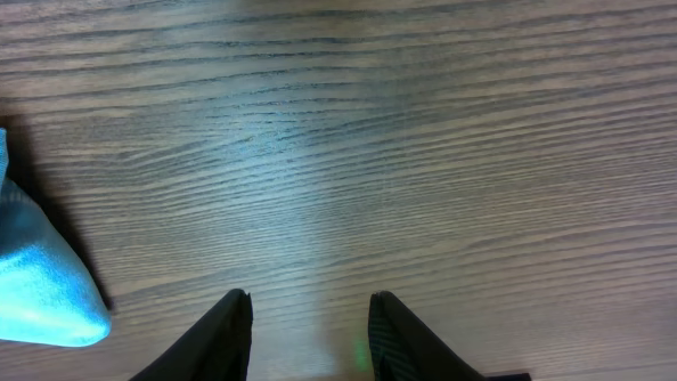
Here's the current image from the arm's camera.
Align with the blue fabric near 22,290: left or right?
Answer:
left
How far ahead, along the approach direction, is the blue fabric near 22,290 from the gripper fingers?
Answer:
~0.065 meters
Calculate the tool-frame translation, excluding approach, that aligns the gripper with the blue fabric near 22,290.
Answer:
left by 0.139 meters; down by 0.054 meters
